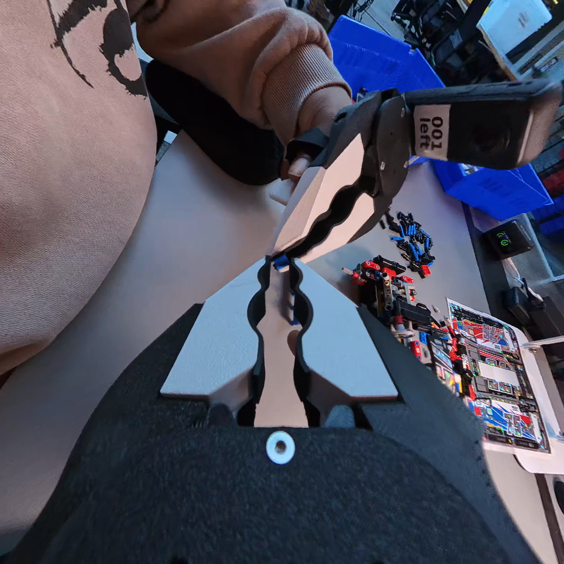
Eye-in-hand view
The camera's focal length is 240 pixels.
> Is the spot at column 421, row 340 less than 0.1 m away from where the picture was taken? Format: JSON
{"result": false}
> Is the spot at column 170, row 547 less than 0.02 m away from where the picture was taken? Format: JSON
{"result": false}
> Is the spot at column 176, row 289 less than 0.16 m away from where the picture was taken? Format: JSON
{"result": false}
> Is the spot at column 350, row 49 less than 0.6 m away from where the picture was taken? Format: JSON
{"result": true}
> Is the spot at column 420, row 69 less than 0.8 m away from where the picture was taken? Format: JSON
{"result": true}
